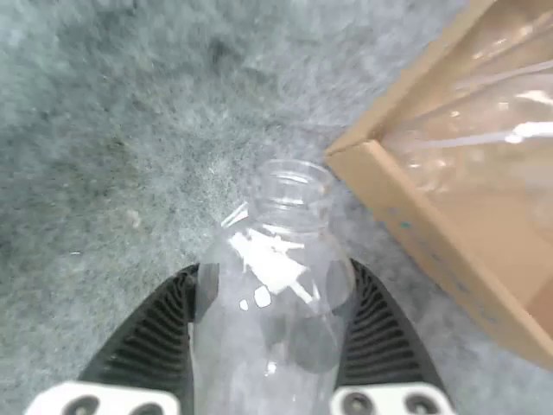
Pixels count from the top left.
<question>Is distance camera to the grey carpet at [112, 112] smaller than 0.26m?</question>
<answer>Yep.</answer>
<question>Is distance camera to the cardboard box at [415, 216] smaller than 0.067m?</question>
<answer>Nope.</answer>
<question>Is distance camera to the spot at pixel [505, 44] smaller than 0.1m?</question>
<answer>Nope.</answer>
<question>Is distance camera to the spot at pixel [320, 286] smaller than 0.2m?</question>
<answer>Yep.</answer>
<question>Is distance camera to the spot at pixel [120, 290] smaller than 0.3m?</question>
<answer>Yep.</answer>
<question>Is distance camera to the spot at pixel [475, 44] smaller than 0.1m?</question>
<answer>Nope.</answer>
